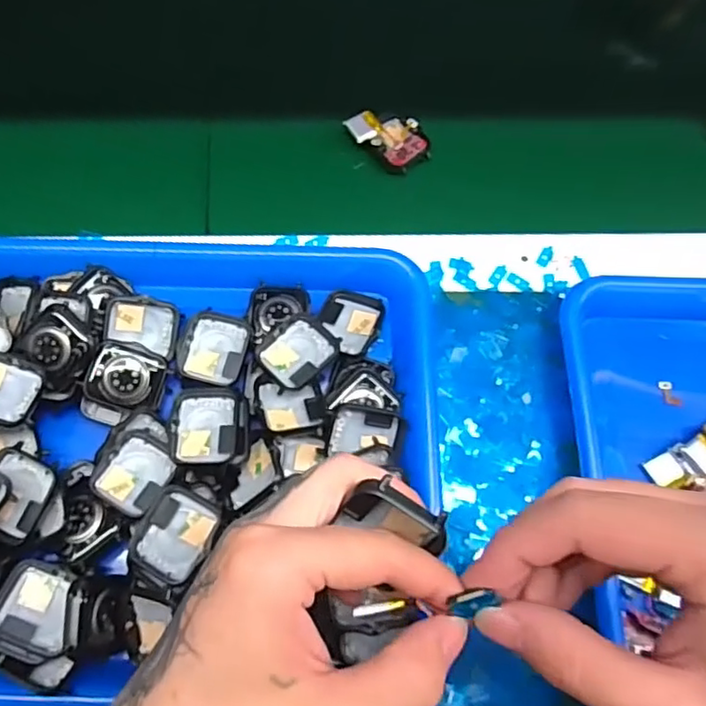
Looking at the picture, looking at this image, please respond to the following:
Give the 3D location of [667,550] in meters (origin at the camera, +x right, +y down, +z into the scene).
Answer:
(0.086, 0.055, 0.178)

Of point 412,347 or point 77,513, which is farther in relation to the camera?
point 412,347

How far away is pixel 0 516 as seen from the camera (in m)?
0.291

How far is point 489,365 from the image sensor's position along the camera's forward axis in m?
0.385

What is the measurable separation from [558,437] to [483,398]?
50 mm

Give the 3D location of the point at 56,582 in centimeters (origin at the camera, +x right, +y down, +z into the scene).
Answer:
(-15.0, 11.6, 29.1)

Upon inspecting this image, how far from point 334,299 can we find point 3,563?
0.232 metres

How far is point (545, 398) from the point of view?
0.386 metres

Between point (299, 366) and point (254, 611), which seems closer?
point (254, 611)

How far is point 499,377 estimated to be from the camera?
1.258 ft

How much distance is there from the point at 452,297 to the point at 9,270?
278 mm

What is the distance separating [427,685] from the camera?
0.188m

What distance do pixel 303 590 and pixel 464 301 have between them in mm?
251

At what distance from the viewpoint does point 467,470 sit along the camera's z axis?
1.174ft

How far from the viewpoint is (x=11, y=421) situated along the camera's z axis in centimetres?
29.8

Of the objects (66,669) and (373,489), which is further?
(66,669)

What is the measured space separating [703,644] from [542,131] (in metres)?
0.426

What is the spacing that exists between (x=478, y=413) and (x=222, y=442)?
0.507 feet

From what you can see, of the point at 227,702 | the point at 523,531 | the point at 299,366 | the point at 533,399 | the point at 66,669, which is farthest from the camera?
the point at 533,399

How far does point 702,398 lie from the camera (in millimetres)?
390

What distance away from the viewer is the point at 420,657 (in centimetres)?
19.1

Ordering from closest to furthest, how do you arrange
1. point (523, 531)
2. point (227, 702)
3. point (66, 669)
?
point (227, 702) → point (523, 531) → point (66, 669)

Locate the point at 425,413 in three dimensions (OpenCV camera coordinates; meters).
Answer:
(0.039, 0.034, 0.345)
